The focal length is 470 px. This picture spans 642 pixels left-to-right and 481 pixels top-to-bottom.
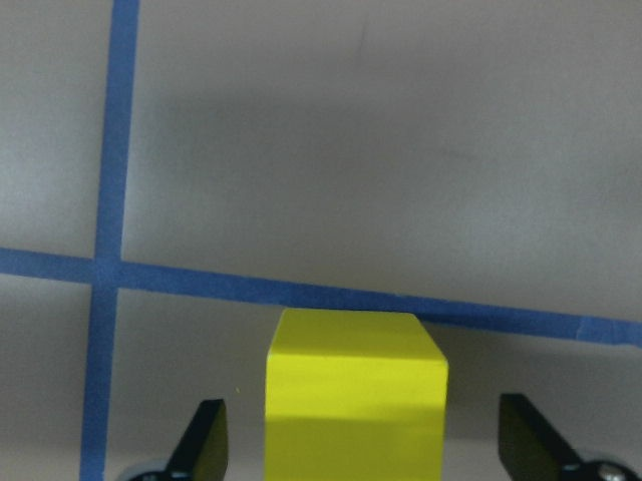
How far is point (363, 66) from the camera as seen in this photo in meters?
0.171

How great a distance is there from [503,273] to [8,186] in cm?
19.1

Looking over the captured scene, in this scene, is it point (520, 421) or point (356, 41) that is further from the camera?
point (356, 41)

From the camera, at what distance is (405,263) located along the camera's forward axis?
0.178 m

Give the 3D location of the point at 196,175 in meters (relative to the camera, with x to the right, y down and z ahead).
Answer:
(-0.048, -0.025, 0.176)

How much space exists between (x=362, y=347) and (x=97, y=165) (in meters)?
0.120

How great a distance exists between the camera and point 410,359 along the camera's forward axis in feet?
0.421

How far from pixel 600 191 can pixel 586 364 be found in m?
0.067

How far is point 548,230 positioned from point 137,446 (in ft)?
0.595

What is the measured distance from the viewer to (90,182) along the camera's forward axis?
0.177 m

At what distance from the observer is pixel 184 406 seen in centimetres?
18.4

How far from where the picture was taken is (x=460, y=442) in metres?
0.184

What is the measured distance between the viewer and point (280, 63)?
172 millimetres

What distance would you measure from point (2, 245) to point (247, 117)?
0.107 m

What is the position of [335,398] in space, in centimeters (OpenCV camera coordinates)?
(0.3, 4.3, 12.9)

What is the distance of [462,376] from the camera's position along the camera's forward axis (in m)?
0.181

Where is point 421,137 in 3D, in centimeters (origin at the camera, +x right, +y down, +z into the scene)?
(3.7, -3.9, 17.4)

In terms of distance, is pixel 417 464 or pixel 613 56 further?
pixel 613 56

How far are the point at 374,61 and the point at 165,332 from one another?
130 mm

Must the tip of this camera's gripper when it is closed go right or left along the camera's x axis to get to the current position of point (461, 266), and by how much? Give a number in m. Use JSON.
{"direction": "right", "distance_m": 0.040}

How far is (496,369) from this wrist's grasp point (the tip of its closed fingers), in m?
0.059

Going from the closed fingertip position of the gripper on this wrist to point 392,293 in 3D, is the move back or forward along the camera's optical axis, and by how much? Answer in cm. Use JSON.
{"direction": "forward", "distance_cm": 1.9}

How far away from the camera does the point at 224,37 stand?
17.1cm

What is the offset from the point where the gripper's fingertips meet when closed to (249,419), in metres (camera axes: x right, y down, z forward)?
(-0.042, 0.013, 0.024)
